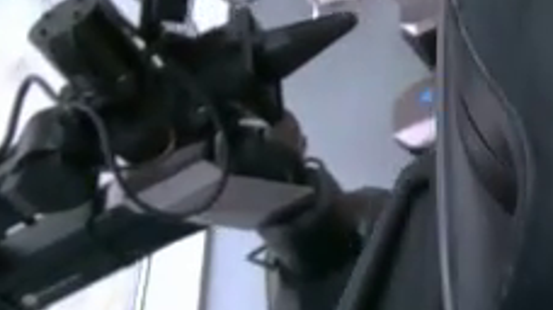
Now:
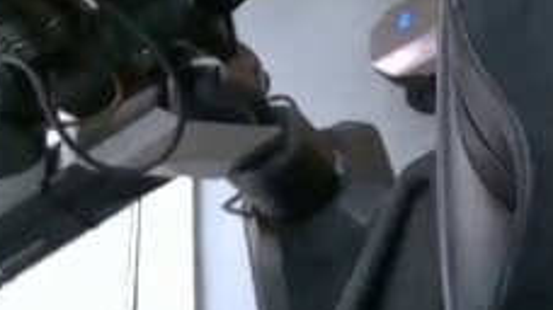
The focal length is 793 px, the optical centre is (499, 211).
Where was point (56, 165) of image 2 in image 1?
[102, 206]
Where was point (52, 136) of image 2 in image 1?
[104, 179]
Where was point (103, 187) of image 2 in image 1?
[143, 229]
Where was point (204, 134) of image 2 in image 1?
[244, 188]
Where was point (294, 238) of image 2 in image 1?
[312, 293]
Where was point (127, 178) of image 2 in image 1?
[168, 222]
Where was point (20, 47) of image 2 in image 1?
[89, 95]
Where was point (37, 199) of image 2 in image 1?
[81, 235]
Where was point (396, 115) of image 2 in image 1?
hidden
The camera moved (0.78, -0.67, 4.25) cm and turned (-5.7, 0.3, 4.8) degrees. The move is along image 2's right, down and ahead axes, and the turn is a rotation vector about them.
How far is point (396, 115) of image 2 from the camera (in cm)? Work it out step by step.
In image 1: hidden, so can't triangulate
Depth: about 196.1 cm
